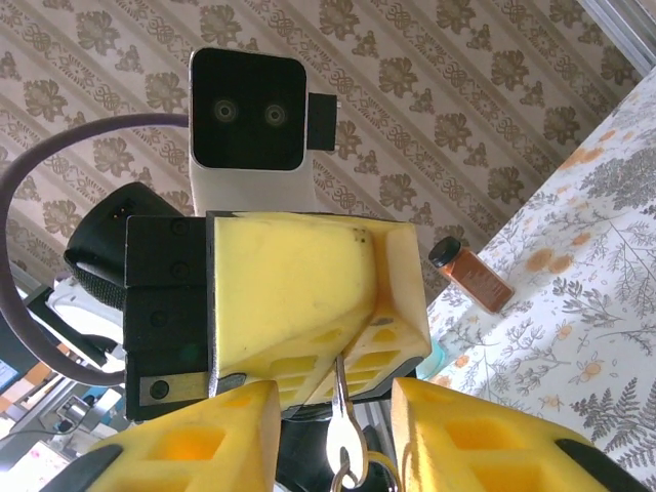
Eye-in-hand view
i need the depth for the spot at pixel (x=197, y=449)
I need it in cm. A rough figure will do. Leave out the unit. 7
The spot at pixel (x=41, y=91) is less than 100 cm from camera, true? Yes.
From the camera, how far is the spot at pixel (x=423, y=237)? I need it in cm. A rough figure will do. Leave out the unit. 73
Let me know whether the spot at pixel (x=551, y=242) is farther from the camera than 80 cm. No.
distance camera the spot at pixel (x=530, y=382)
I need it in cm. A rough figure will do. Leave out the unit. 38
